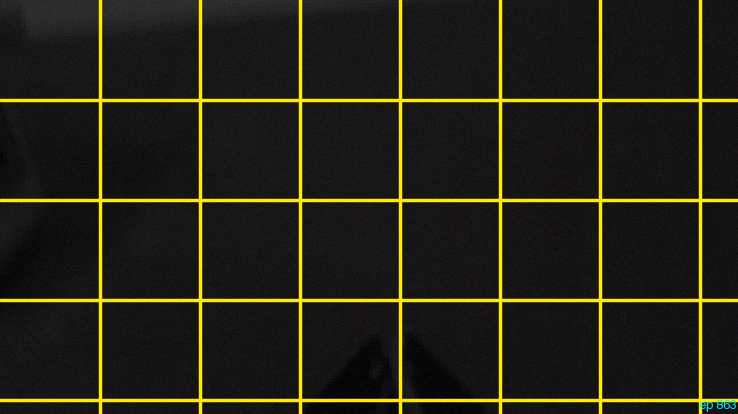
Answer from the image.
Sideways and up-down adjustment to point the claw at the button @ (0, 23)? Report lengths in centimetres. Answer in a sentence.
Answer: The sideways and vertical offset from the gripper's axis to the button @ (0, 23) is 16.7 cm left and 0.5 cm up.
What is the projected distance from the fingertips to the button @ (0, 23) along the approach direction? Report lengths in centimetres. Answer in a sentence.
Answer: The axial distance from the jaws to the button @ (0, 23) is 26.7 cm.
